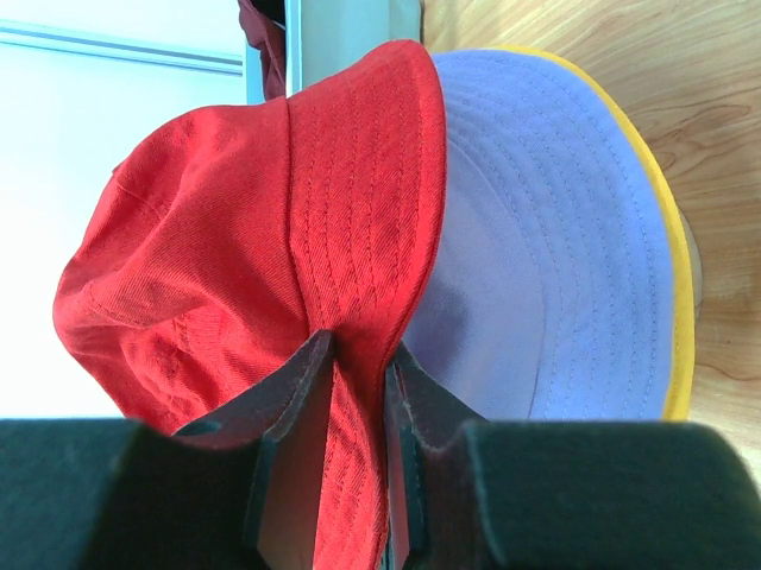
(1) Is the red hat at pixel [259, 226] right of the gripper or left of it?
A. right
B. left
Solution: B
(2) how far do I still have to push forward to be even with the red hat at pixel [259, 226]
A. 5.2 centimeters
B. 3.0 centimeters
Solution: B
